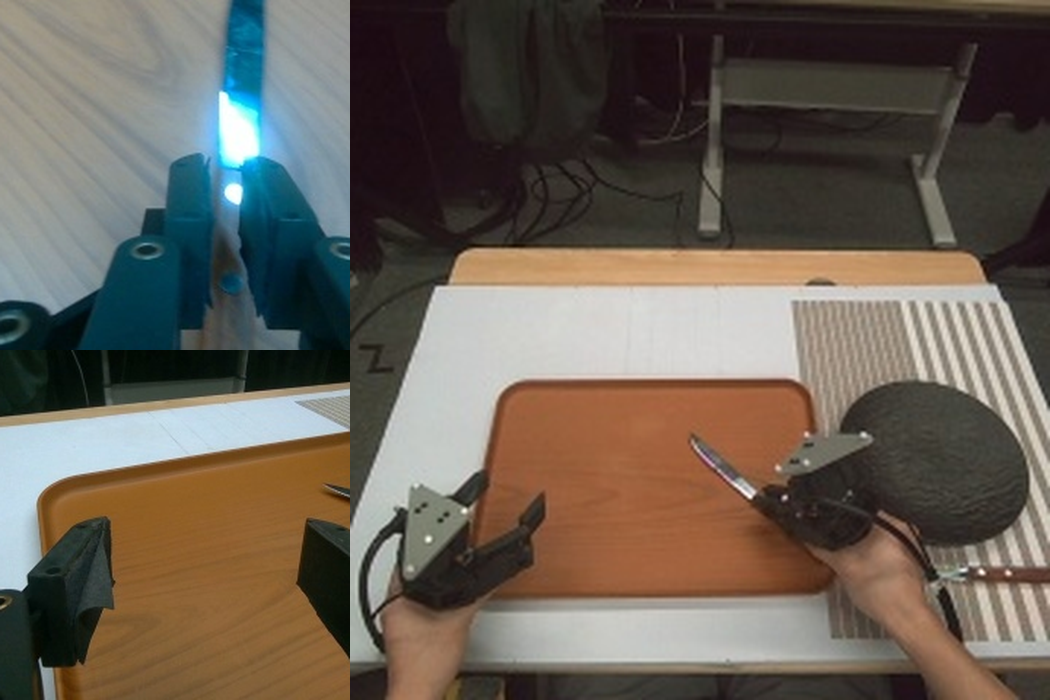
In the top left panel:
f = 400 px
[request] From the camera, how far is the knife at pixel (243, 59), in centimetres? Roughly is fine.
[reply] About 16cm.
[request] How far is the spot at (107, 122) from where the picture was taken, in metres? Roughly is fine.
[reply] About 0.15m.
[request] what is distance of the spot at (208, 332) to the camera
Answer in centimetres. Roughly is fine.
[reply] About 12cm.
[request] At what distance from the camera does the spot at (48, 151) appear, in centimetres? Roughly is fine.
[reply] About 14cm.
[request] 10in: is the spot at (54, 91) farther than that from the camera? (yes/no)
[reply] No.
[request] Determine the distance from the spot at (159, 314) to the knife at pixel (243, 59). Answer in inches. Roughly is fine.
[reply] About 5in.
